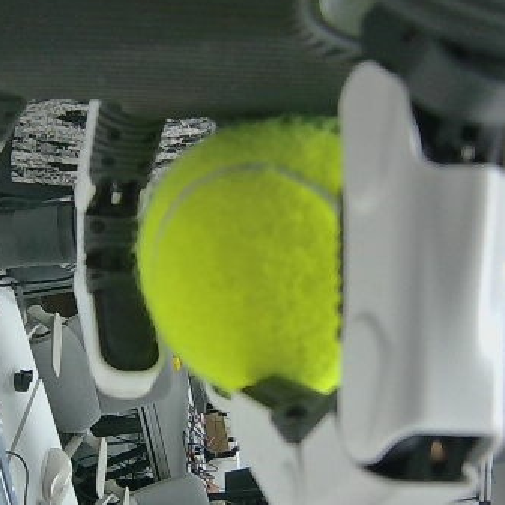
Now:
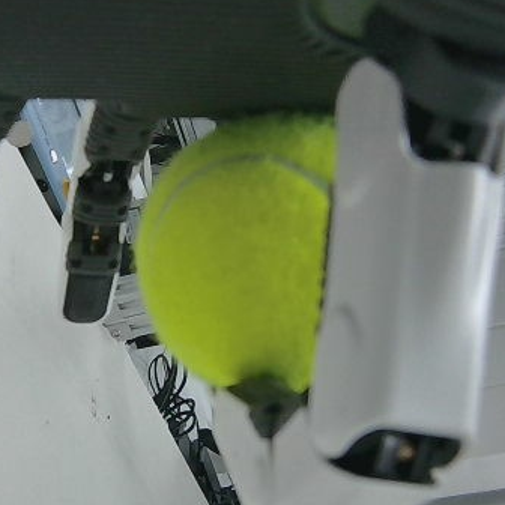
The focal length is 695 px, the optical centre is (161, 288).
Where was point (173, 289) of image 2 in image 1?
moved
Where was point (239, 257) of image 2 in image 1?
moved
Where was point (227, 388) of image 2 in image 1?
on the gripper
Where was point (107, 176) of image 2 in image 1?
moved
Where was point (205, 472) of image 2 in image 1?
out of view
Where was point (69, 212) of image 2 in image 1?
moved
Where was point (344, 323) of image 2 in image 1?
moved
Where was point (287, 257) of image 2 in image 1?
moved
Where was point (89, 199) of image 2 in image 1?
moved
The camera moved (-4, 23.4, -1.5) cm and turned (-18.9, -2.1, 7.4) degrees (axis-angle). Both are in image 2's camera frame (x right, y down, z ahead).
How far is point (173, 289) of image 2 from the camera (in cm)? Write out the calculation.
Match in image 1: it moved, so can't triangulate
Depth by eye ≈ 12.2 cm
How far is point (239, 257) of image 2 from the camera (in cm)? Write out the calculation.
Match in image 1: it moved, so can't triangulate
Depth by eye ≈ 11.4 cm
